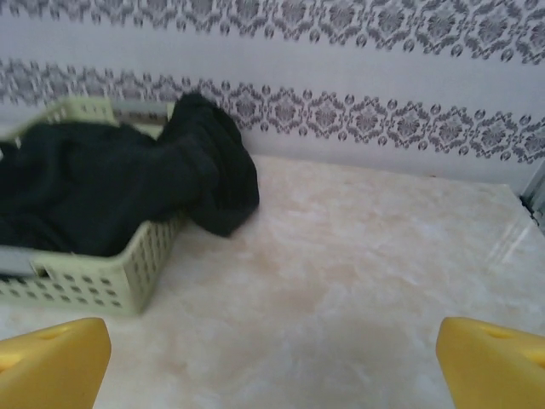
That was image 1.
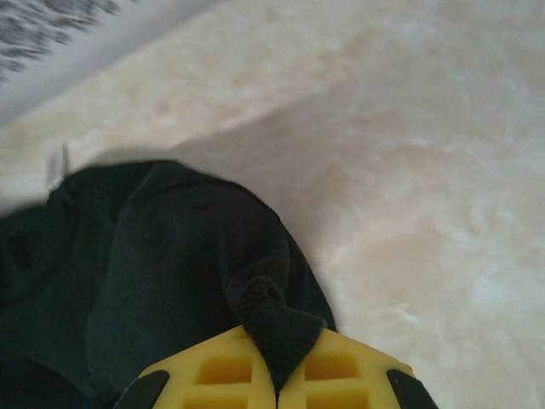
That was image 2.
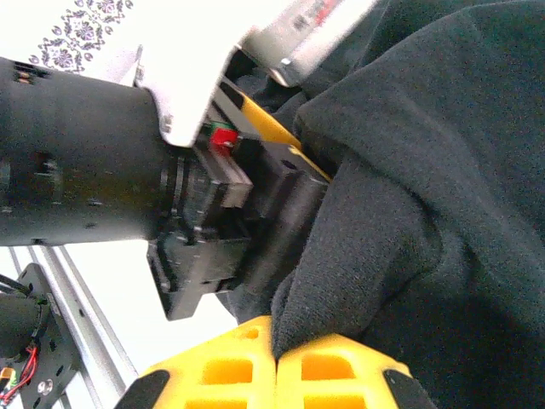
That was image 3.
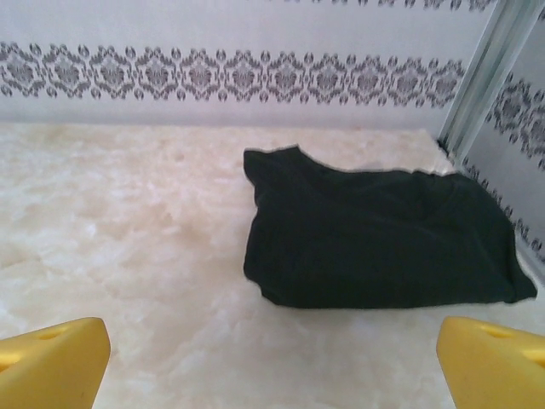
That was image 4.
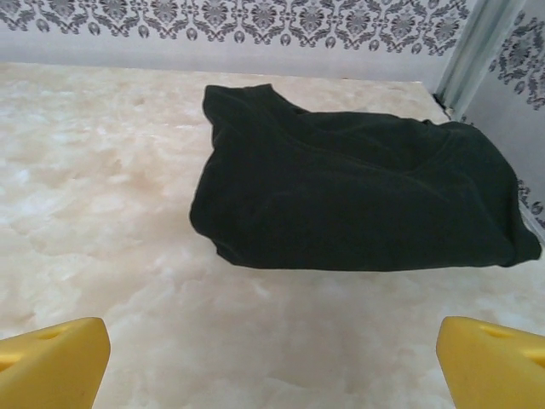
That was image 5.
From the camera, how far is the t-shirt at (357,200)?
The depth is 22.5 centimeters.
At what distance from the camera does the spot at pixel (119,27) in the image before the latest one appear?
The spot at pixel (119,27) in the image before the latest one sits about 41.6 centimeters away.
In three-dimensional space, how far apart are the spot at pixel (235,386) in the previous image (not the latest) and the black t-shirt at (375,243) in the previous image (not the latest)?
Somewhere around 15.2 centimeters.
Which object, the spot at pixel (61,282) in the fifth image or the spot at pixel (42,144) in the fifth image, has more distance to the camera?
I'd go with the spot at pixel (42,144) in the fifth image.
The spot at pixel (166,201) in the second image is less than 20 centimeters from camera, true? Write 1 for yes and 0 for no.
0
